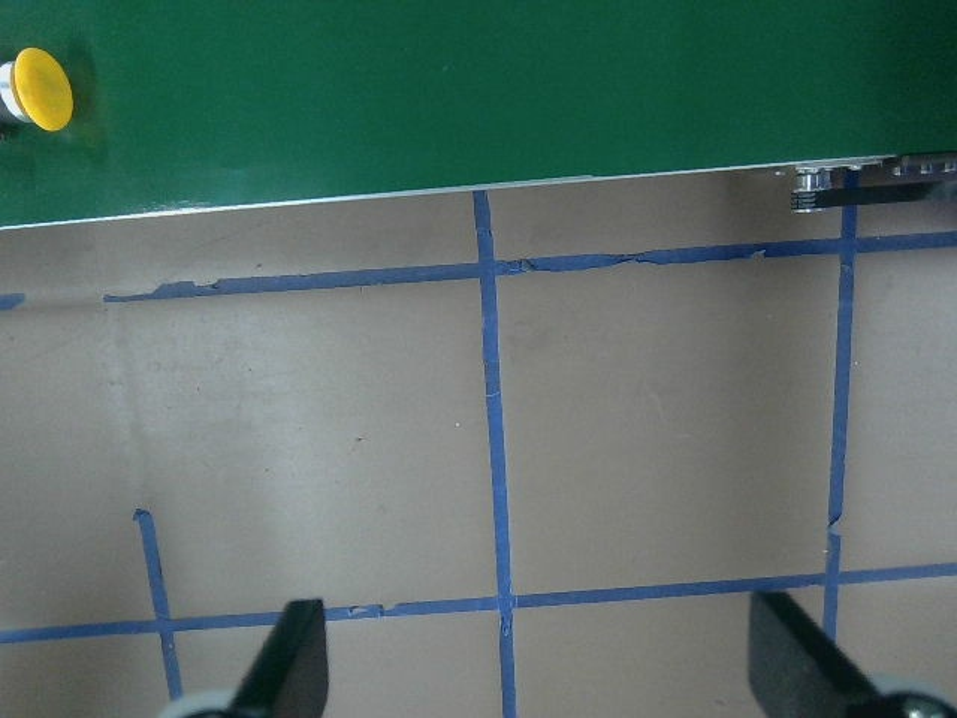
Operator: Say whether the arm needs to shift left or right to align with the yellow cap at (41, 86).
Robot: Left.
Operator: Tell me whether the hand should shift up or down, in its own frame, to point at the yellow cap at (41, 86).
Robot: Up.
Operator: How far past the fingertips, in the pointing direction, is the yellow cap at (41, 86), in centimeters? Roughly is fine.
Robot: 20 centimeters.
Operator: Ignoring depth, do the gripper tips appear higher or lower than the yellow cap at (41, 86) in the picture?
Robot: Lower.
